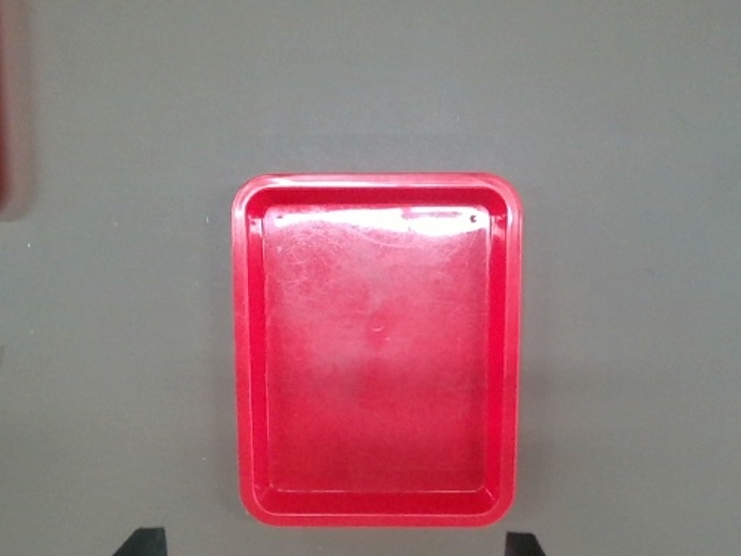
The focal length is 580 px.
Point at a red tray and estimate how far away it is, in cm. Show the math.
Position in the image: (247, 363)
Edges: (377, 174), (377, 525)
Size in the image = 525 - 174 = 351 px
Actual size ≈ 33.1 cm
Depth = focal length × actual size / size in the image = 580 × 33.1 / 351 = 54.7 cm
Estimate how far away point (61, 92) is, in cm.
54.2
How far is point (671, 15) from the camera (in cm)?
52.6
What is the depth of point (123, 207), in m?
0.55
